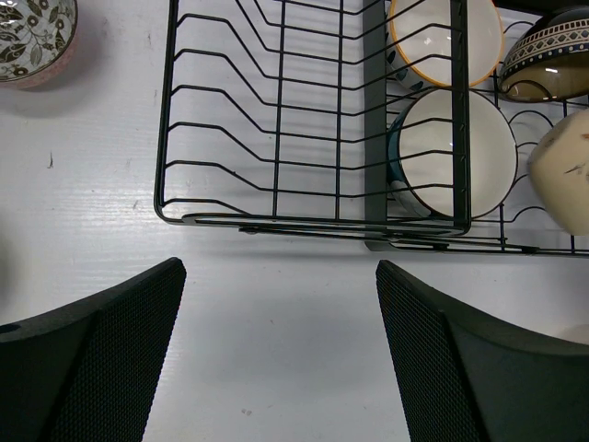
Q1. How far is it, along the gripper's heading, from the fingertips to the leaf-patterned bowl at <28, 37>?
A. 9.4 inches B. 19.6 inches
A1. A. 9.4 inches

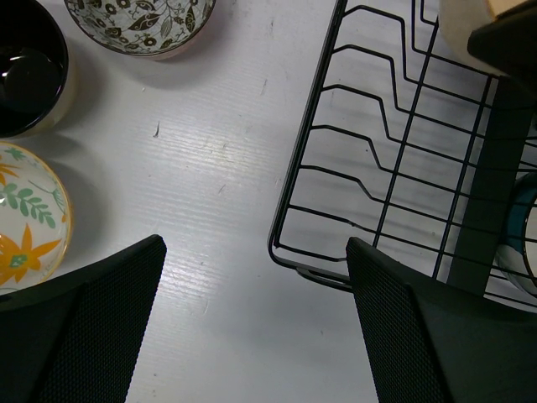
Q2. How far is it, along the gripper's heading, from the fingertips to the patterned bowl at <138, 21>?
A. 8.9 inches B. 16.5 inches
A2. A. 8.9 inches

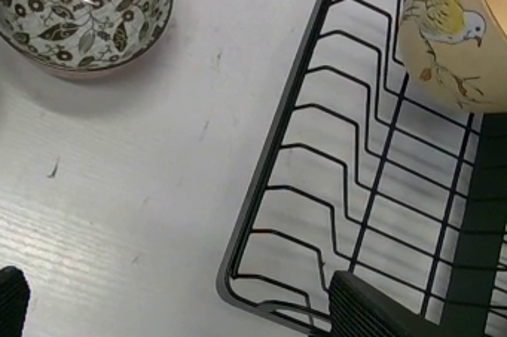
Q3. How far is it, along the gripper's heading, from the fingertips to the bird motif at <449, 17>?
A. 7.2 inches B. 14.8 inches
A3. A. 7.2 inches

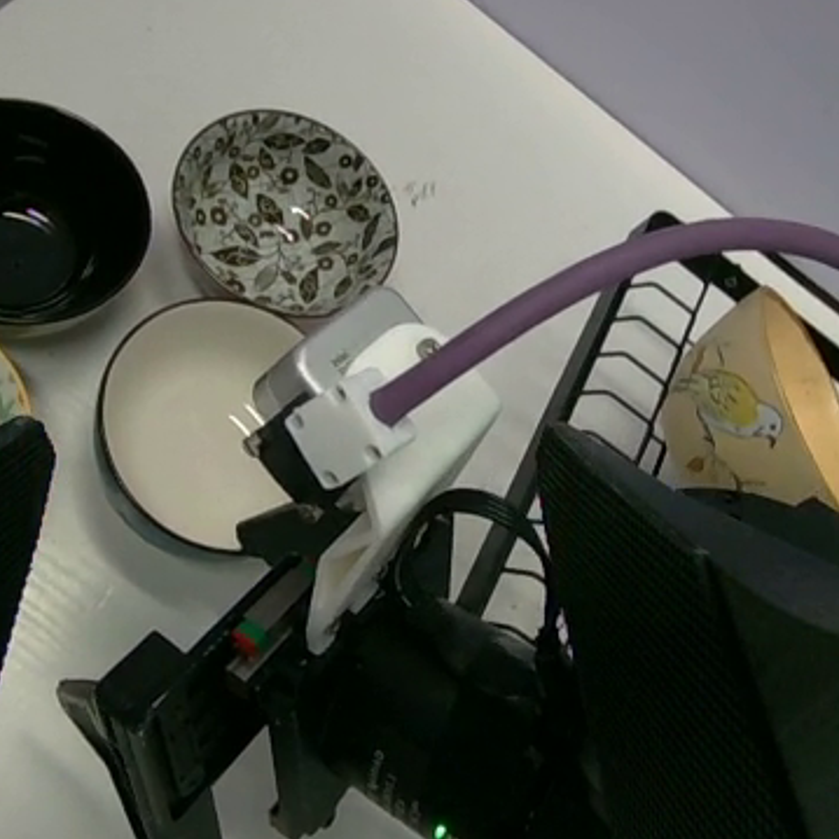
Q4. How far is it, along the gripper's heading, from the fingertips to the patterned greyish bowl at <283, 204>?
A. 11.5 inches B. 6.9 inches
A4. A. 11.5 inches

